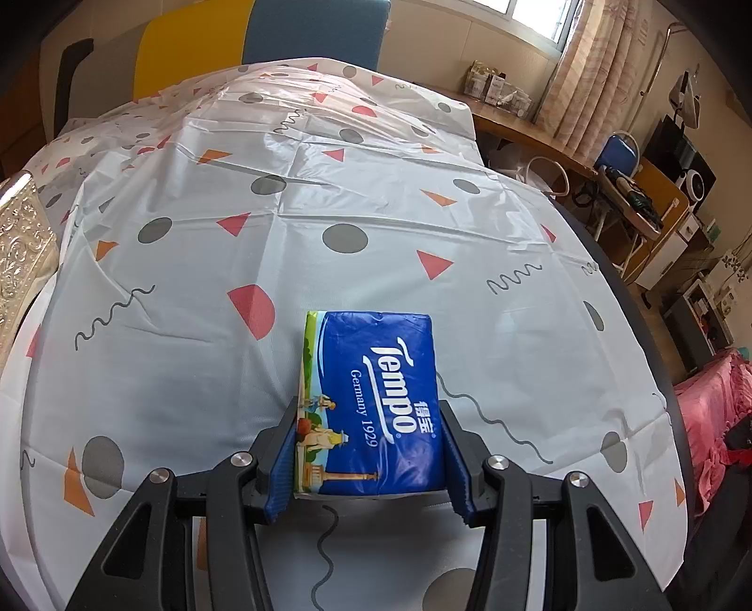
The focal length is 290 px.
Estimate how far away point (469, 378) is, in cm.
14.4
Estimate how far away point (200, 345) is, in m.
0.127
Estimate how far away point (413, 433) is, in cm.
9.3
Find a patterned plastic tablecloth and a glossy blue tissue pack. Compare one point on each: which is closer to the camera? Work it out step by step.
Patterned plastic tablecloth: pixel (188, 282), depth ≈ 14.7 cm
Glossy blue tissue pack: pixel (376, 404), depth ≈ 9.7 cm
Depths: 9.7 < 14.7
Closer to the camera: glossy blue tissue pack
